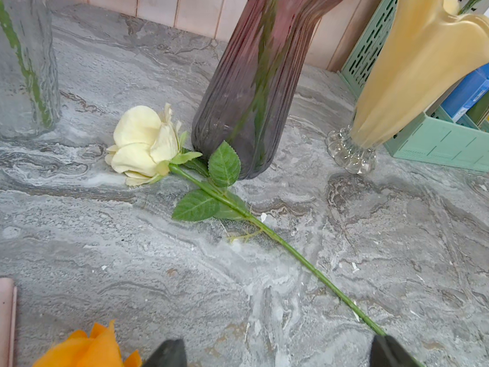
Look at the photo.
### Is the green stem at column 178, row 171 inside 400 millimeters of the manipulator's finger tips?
yes

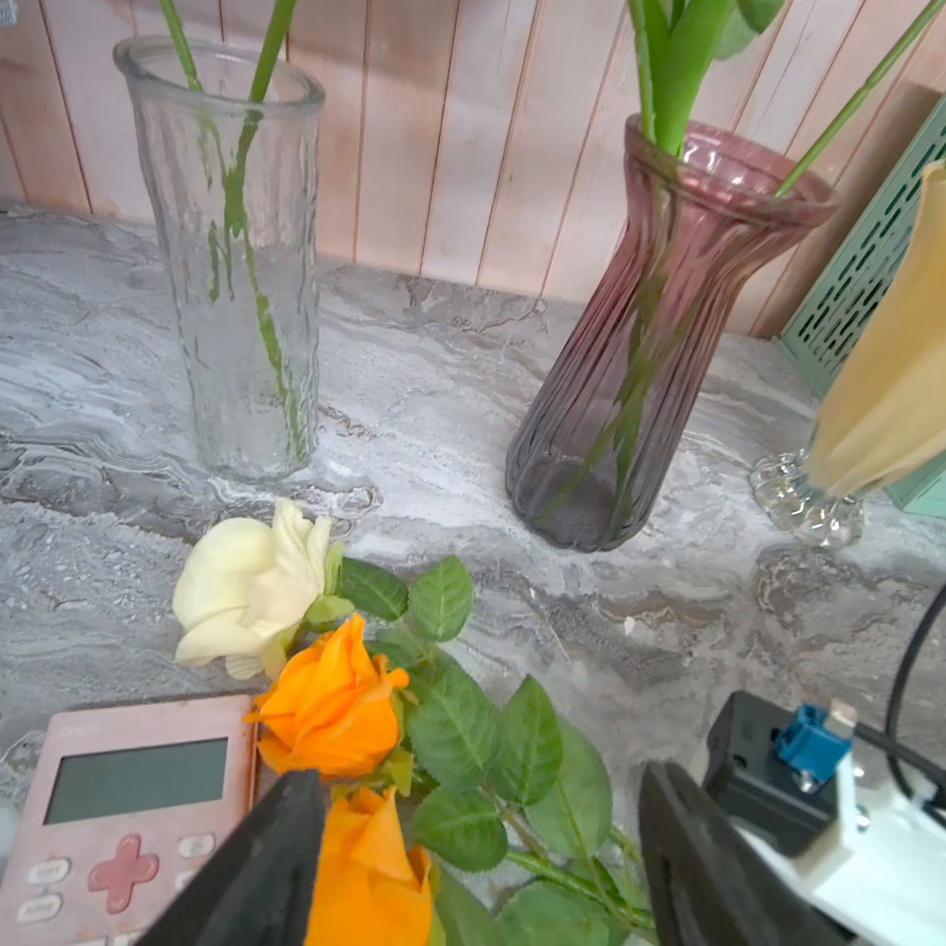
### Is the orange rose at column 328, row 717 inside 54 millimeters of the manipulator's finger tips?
no

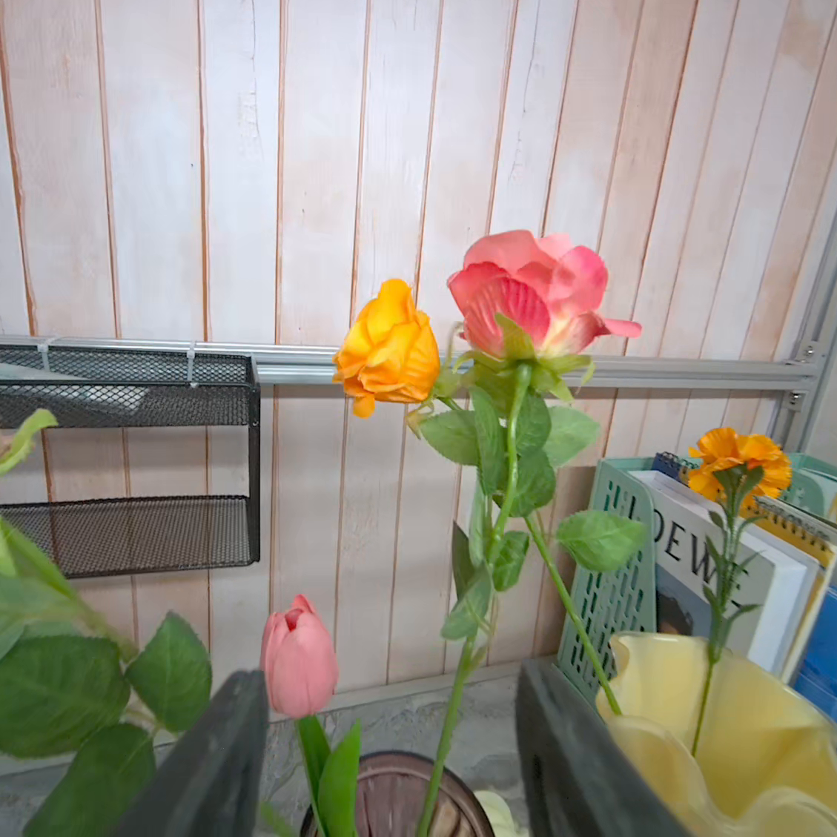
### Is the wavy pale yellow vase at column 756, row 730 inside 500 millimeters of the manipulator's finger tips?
yes

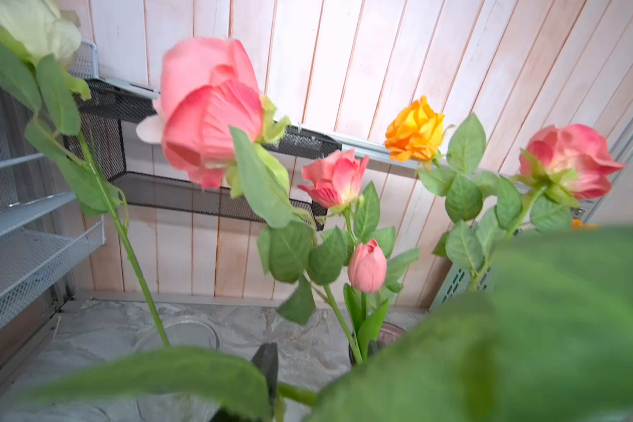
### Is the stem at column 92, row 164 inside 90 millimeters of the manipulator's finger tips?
no

